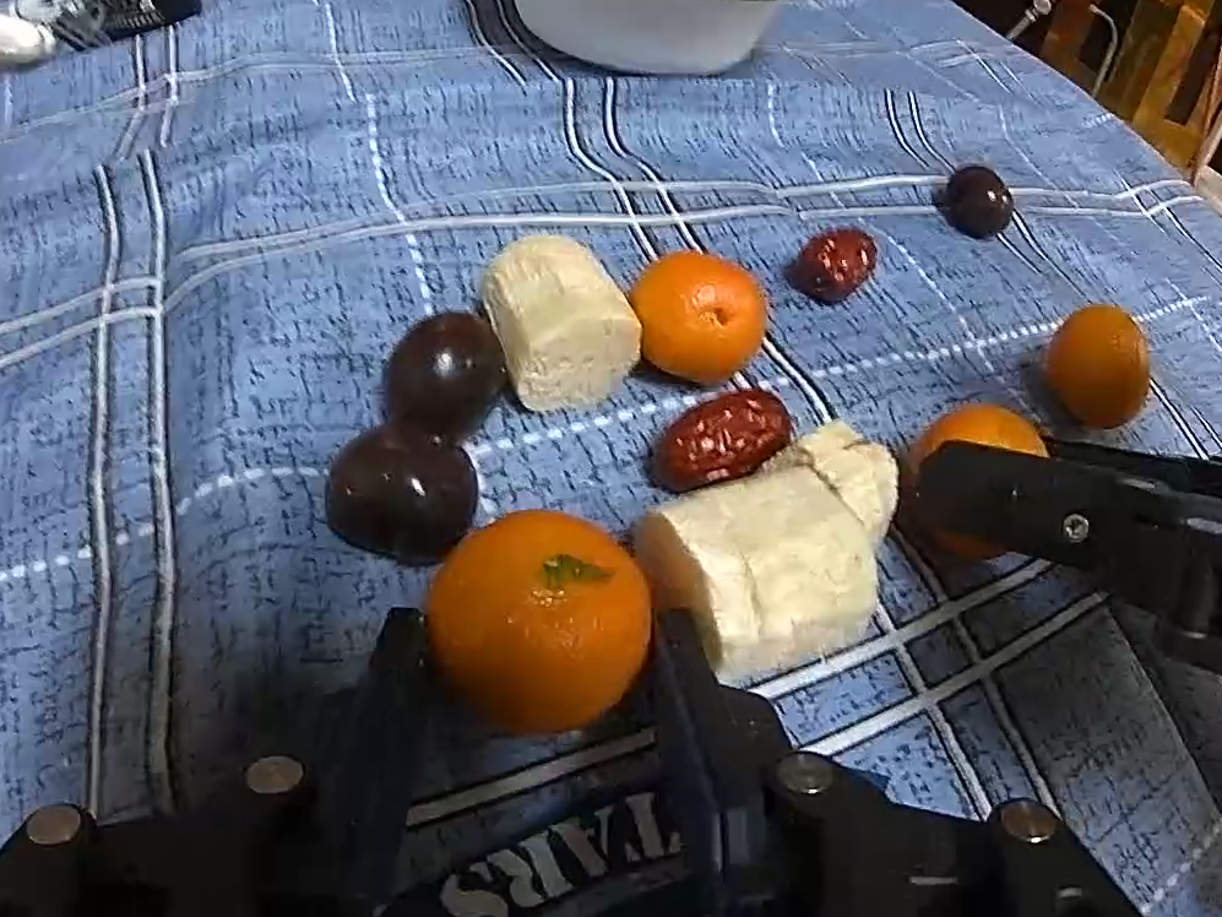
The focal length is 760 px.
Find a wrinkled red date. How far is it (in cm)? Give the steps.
Pixel: (720, 440)
Edge pixels: (649, 469), (788, 412)
Apparent size = sqrt((788 - 649)^2 + (469 - 412)^2) = 150 px
Actual size ≈ 3.2 cm
Distance from the camera = focal length * actual size / apparent size = 760 * 3.2 / 150 = 16.2 cm
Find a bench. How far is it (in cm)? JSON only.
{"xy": [248, 293], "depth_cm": 18.0}
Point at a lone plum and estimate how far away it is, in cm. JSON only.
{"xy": [979, 200], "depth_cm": 23.4}
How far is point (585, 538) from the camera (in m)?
0.116
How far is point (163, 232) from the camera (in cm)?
19.6
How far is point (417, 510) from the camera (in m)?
0.131
